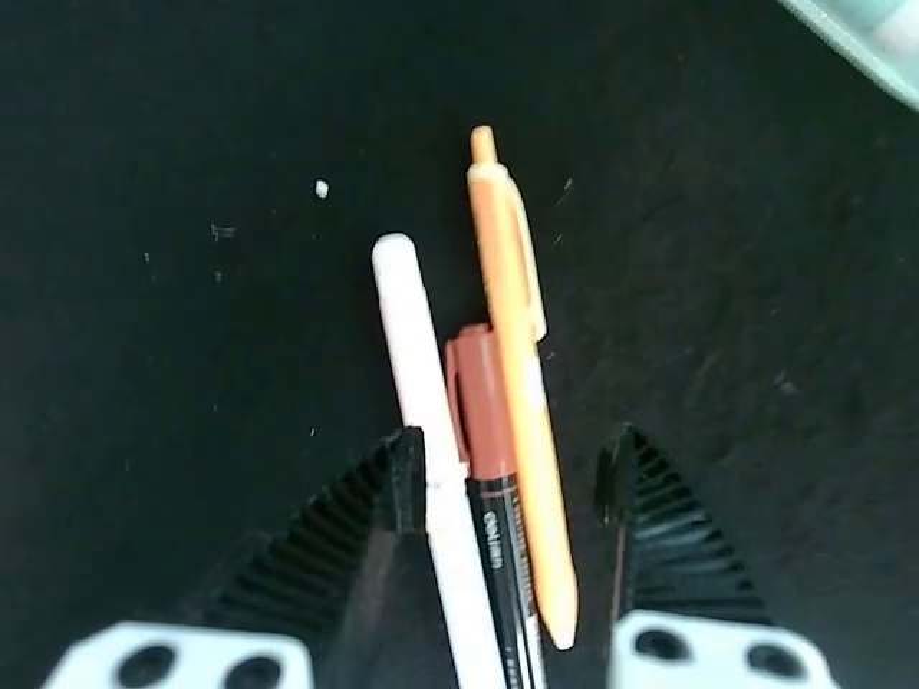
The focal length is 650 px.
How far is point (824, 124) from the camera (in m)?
0.221
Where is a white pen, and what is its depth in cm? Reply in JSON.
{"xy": [412, 350], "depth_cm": 18.0}
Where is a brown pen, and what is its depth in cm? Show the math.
Position in the image: (474, 366)
Edges: (473, 512), (518, 505)
Size in pixels = √((518 − 473)² + (512 − 505)²) = 46 px
Actual size ≈ 1.3 cm
Depth = focal length × actual size / size in pixels = 650 × 1.3 / 46 = 18.4 cm
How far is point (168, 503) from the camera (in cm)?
17.1
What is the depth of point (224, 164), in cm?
17.8
